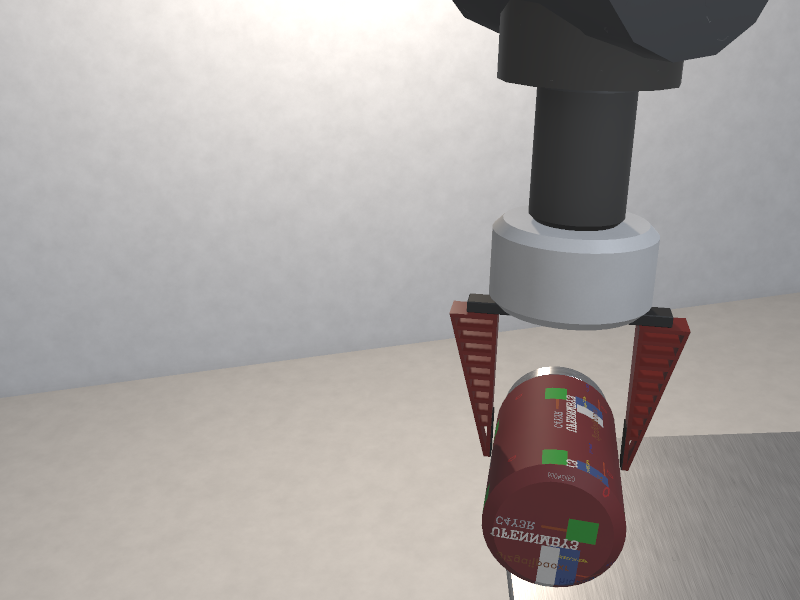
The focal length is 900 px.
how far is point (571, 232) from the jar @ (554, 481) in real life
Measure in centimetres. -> Close to 11.7 cm.
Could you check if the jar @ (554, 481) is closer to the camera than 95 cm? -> Yes.
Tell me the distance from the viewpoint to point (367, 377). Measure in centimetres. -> Close to 297.4 cm.
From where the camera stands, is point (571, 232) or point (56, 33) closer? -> It's point (571, 232).
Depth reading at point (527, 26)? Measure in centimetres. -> Close to 38.9 cm.
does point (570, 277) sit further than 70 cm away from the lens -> No.
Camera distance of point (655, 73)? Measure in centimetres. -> Point (655, 73) sits about 38.4 cm away.
